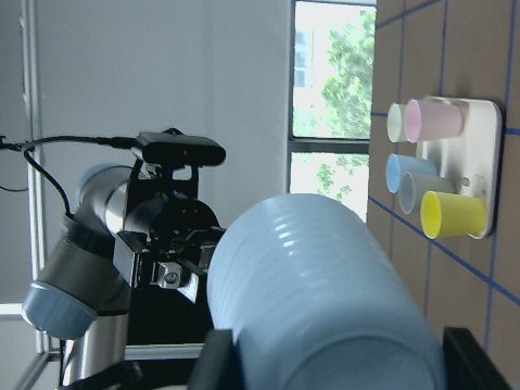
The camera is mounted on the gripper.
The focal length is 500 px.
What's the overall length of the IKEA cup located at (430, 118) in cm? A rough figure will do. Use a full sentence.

The estimated length of the IKEA cup located at (430, 118) is 10 cm.

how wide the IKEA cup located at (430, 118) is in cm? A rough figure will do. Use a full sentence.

From the image, the width of the IKEA cup located at (430, 118) is estimated at 7 cm.

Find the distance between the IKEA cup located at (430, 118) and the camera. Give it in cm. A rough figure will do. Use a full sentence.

The IKEA cup located at (430, 118) sits 86 cm from the camera.

